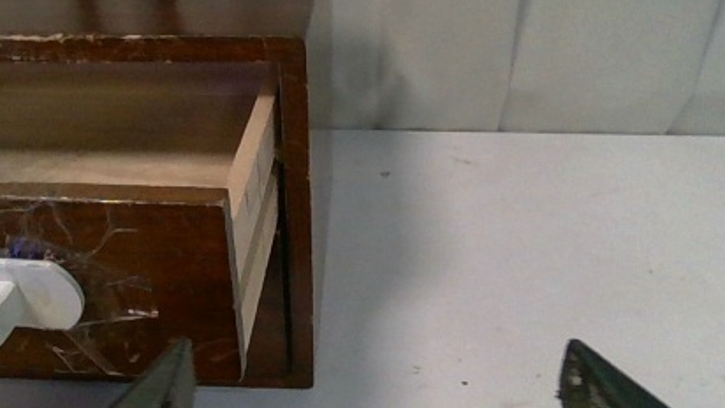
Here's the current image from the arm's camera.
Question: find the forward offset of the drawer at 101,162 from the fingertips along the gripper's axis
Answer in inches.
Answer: Roughly 10.0 inches.

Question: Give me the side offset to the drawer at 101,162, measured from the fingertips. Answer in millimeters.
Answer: Left: 118 millimeters.

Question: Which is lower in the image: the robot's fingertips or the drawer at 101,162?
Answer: The robot's fingertips.

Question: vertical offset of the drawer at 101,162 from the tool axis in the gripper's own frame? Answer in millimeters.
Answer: Down: 100 millimeters.

